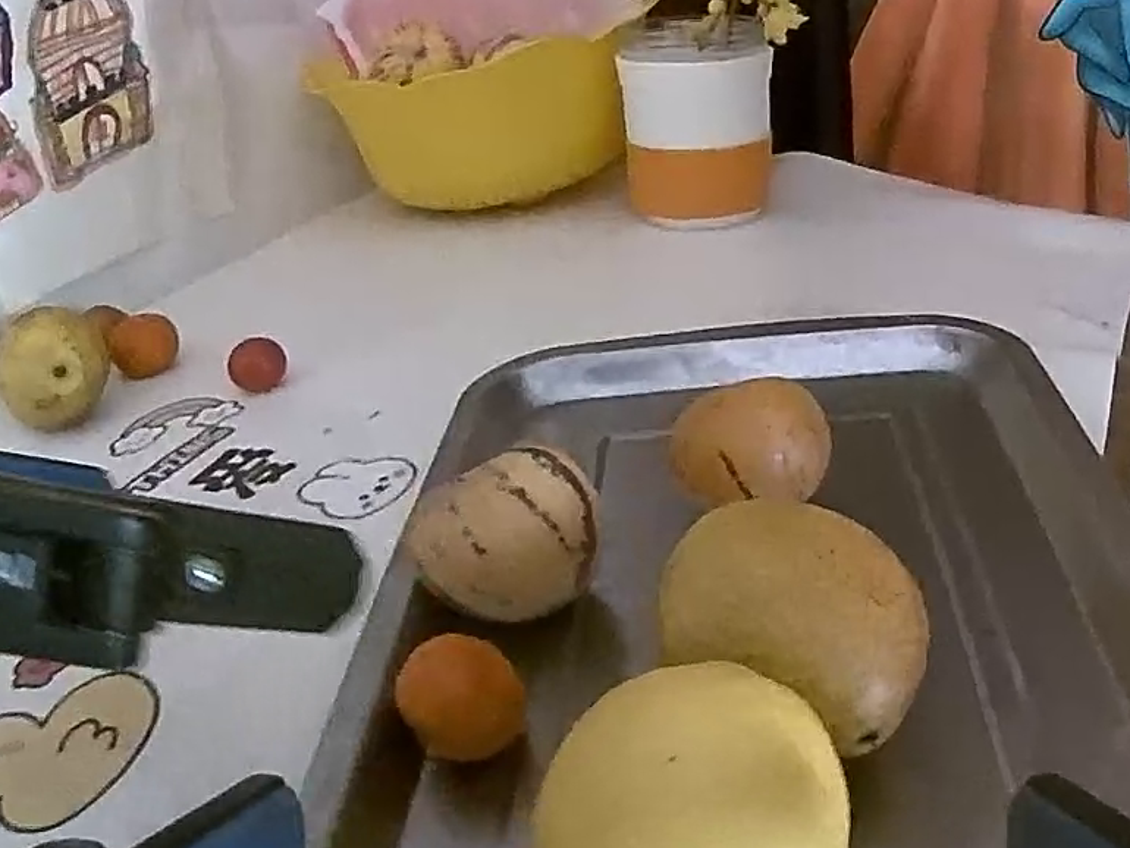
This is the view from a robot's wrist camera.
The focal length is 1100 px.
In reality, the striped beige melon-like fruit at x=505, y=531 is five centimetres wide.
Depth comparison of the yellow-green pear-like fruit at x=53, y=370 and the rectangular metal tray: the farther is the yellow-green pear-like fruit.
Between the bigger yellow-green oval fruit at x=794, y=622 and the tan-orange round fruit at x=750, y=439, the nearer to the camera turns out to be the bigger yellow-green oval fruit.
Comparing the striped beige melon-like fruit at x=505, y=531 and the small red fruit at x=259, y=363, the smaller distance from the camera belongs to the striped beige melon-like fruit.
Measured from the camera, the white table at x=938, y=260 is fifty-two centimetres away.
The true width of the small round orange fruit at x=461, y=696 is three centimetres.
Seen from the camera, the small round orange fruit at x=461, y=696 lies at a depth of twenty-four centimetres.
